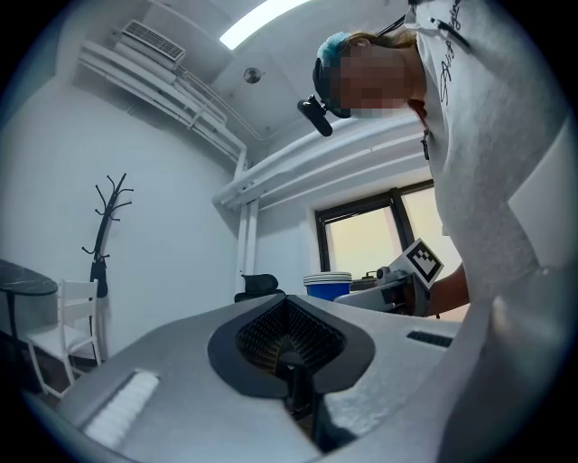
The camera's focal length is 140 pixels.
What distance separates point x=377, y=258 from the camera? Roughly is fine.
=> About 1.2 meters
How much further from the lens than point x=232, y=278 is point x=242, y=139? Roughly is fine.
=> About 0.4 meters
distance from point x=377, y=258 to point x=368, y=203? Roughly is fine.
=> About 0.6 meters
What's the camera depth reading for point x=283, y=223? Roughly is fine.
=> About 1.6 meters
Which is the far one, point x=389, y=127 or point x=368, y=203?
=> Point x=368, y=203
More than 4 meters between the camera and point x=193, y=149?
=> No
